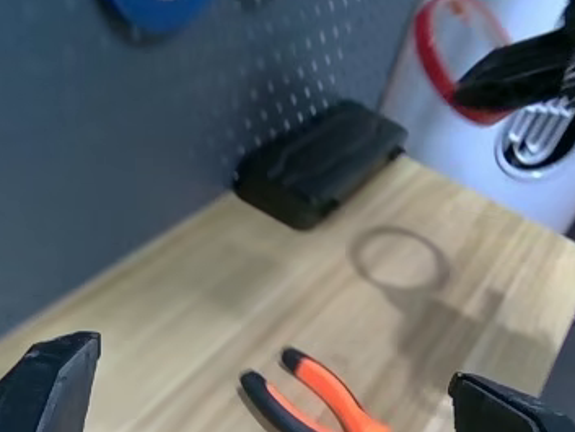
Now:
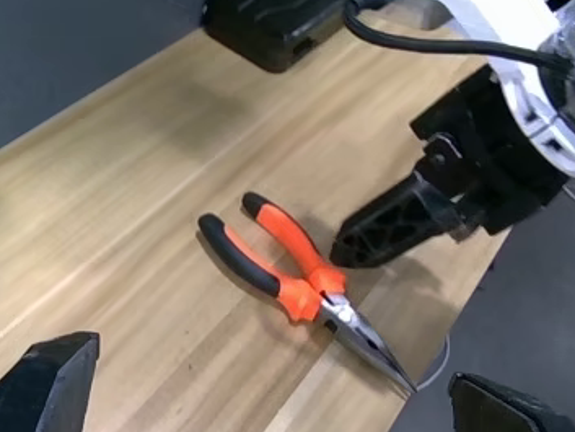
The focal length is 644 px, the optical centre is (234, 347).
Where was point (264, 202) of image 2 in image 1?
[302, 357]
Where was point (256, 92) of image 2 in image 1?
[287, 249]
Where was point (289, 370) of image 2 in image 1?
out of view
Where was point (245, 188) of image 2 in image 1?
[282, 343]
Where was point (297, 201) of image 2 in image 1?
[333, 355]
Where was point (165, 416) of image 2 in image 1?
out of view
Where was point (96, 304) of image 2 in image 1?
out of view
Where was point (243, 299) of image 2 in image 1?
out of view
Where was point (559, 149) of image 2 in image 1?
moved
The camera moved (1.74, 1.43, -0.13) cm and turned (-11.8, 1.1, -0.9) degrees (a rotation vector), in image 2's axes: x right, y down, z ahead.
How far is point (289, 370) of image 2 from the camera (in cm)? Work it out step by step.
Same point in image 1: out of view, so can't triangulate
Depth ≈ 35.1 cm
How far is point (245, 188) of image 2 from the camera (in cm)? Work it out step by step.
Same point in image 1: (282, 343)
Lens distortion: small
Without the rotation = (282, 343) rotated by (11.8, -1.1, 0.9) degrees = (272, 209)
Shift in x = 272 − 245 = 27 px
Pixels from centre = 272 − 234 = 38 px
Depth = (focal length × move right − pixels from centre × move ahead) / shift = (644 × 1.74 − 38 × (-0.13)) / 27 = (1120.56 − (-4.94)) / 27 = 1125.5 / 27 = 41.7 cm
